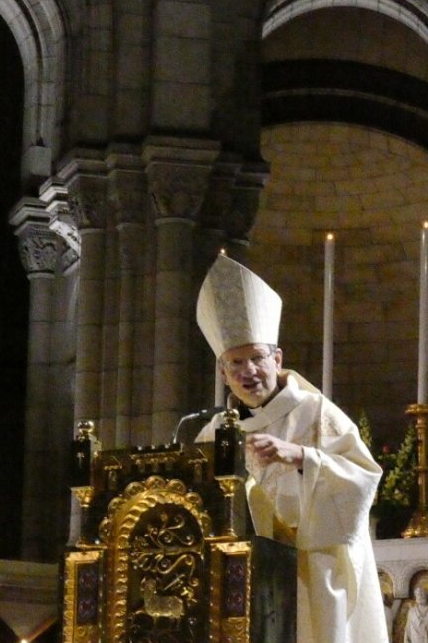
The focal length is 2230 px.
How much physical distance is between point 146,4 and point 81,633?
1034cm

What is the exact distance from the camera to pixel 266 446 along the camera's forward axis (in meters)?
6.28

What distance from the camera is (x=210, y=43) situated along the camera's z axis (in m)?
15.9

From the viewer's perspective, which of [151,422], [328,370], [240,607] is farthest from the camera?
[151,422]

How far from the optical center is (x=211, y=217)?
623 inches

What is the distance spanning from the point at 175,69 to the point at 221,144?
639 millimetres

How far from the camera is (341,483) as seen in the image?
21.1 ft

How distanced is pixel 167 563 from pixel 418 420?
5.65 metres

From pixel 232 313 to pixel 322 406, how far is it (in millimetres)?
404

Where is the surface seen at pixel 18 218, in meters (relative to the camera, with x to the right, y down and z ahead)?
(-1.51, -0.80, 17.17)

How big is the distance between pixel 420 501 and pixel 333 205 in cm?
913

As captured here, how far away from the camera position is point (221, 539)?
6.11 m

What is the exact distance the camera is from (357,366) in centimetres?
2041

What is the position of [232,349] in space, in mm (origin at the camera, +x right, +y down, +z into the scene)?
(55, 85, 6705)

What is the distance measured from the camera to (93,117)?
629 inches

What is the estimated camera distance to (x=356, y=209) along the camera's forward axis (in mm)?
20808

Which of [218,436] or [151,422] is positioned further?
[151,422]

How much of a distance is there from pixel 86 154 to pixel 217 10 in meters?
1.43

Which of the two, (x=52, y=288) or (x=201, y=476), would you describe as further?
(x=52, y=288)

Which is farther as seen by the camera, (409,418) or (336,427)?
(409,418)

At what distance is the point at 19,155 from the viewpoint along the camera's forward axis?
69.6 feet

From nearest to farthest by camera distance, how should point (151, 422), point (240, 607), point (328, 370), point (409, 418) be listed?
point (240, 607), point (328, 370), point (151, 422), point (409, 418)

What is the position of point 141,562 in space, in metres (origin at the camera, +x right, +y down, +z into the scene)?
(-0.20, 0.68, 6.22)
